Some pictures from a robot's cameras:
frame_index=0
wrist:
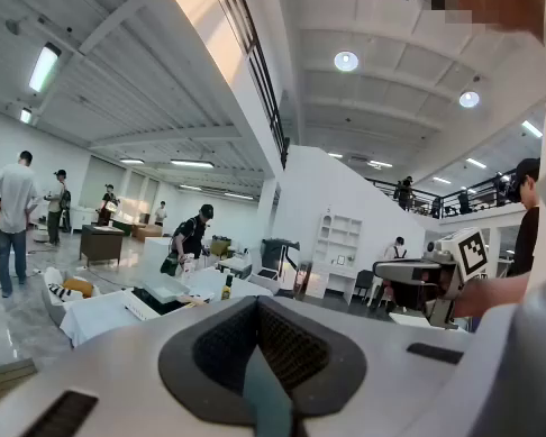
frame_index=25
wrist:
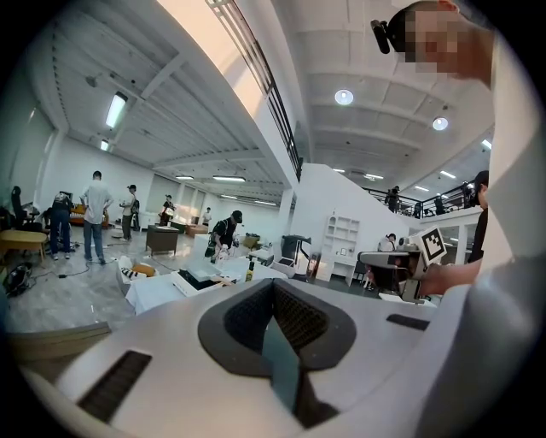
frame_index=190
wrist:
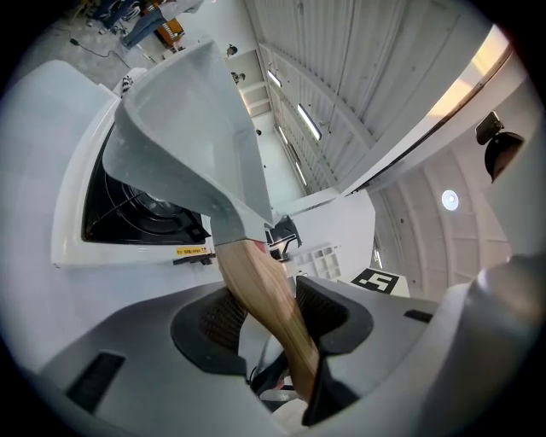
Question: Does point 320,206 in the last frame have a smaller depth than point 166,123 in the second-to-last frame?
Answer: no

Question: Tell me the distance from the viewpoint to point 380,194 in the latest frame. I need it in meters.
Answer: 5.34 metres

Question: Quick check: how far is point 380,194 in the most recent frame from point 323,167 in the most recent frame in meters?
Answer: 4.49 metres

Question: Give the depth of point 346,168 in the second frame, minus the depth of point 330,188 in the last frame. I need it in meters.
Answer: 4.13 metres

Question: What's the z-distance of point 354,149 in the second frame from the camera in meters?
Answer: 5.82 metres

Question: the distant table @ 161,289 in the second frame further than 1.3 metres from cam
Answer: no

